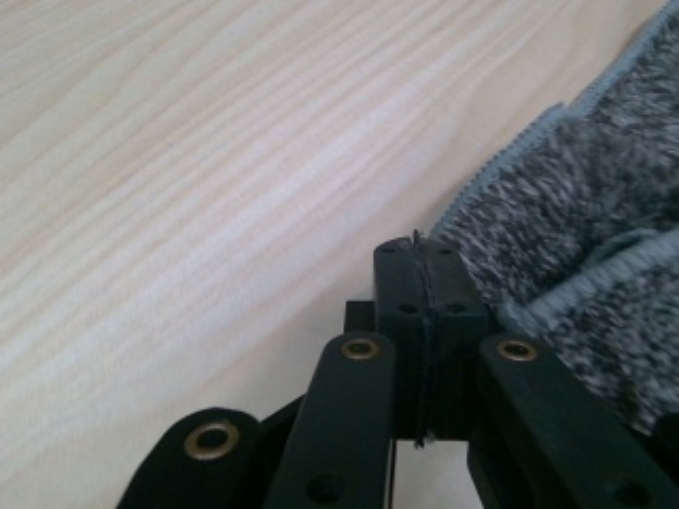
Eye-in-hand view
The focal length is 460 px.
### Report the depth value at the point at (480, 223). Reply in plain English.
Seen from the camera, the point at (480, 223) lies at a depth of 12.9 cm.

### What's the camera depth reading for the point at (520, 376)? Reply in plain English.
The distance from the camera to the point at (520, 376) is 6.6 cm.

### Figure out whether the point at (247, 109) or the point at (289, 416) is nearer the camera. Reply in plain English.
Of the point at (247, 109) and the point at (289, 416), the one nearer the lens is the point at (289, 416).

### how far away is the point at (520, 376) from the point at (268, 446)
Reply in plain English.
The segment joining the point at (268, 446) and the point at (520, 376) has a length of 3.7 cm.

### So how far away from us is the point at (268, 446) in this picture? Reply in plain English.
Measured from the camera, the point at (268, 446) is 6.3 cm away.

### Estimate depth: the point at (599, 418). Reply in plain English.
The distance between the lens and the point at (599, 418) is 5.6 cm.

### Please report the distance between the lens and the point at (512, 442). Reply in plain English.
The point at (512, 442) has a depth from the camera of 6.0 cm.

